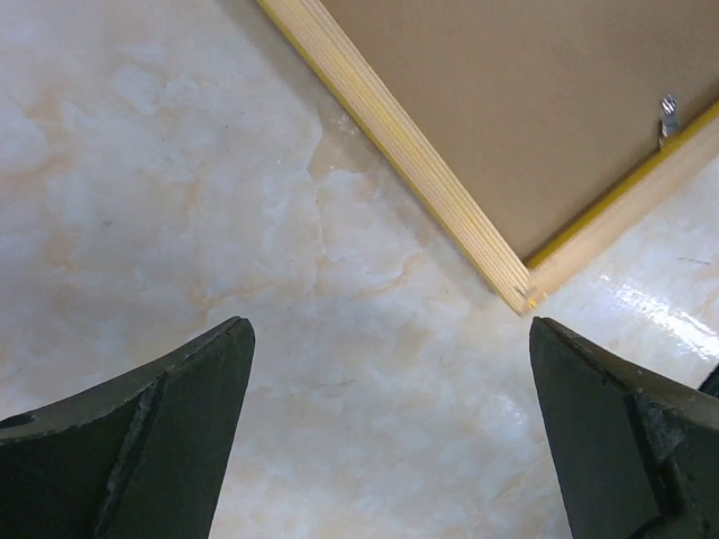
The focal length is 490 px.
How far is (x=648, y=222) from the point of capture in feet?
0.742

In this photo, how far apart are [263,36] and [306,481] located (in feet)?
0.680

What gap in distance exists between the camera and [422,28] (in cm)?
18.6

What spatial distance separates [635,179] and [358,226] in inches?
4.86

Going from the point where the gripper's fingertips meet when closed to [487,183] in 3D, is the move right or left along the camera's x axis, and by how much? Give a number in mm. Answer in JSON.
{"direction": "right", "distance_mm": 45}

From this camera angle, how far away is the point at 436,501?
10.48 inches

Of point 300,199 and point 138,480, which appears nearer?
point 138,480

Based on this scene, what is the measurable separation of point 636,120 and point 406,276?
12.1 centimetres

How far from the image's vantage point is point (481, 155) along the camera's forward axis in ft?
0.665

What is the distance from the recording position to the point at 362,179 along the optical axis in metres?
0.204

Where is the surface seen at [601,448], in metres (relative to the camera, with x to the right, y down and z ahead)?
(0.050, 0.037, 0.097)

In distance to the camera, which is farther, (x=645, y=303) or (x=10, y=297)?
(x=645, y=303)

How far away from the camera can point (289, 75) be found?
188 mm

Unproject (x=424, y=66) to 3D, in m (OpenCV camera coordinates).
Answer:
(0.026, -0.080, 0.190)

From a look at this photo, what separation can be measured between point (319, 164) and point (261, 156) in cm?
2.3

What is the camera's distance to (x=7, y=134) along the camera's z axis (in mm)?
184

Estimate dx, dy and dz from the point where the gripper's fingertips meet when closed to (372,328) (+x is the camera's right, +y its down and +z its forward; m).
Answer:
(-0.004, 0.008, 0.078)

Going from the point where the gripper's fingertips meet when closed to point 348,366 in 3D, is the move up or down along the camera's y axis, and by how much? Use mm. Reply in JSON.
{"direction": "down", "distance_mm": 27}

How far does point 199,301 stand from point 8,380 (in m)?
0.087

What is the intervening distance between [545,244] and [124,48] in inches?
7.32

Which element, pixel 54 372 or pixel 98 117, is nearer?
pixel 98 117

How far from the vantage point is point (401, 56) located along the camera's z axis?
0.617ft

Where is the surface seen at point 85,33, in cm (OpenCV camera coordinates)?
(-9.6, -8.3, 17.6)

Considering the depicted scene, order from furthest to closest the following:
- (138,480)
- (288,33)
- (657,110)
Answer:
(657,110) → (288,33) → (138,480)

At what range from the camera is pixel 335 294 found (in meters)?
0.219

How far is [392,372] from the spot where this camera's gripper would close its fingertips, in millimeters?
92

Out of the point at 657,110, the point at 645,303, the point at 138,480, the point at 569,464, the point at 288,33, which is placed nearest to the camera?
the point at 138,480
